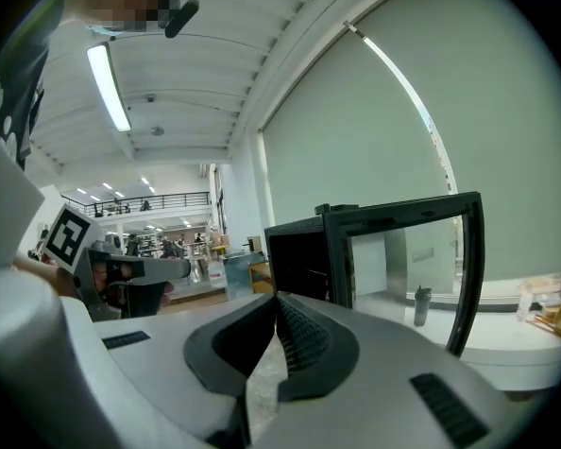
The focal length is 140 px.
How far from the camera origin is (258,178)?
1.922m

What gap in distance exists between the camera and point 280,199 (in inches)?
70.64

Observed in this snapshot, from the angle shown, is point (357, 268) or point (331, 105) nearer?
point (357, 268)

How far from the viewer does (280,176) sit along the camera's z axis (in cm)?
171.1

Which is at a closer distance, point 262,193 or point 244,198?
point 262,193

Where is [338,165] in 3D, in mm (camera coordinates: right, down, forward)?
(457, -456, 1022)

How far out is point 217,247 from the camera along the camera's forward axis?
360.1cm

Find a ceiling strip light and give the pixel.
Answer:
(107, 85)

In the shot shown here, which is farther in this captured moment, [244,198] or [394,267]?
[244,198]

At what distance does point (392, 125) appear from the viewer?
24.54 inches

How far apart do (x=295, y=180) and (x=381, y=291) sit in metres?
1.406

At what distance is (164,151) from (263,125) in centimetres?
199.5

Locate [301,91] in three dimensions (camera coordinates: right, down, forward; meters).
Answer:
(0.237, -1.424, 1.173)

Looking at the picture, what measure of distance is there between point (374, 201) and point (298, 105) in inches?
50.32

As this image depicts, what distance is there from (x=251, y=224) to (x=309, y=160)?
128.8 cm

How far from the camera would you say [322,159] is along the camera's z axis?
1.140 meters

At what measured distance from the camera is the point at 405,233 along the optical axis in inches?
8.39

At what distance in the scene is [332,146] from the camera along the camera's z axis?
3.383 feet
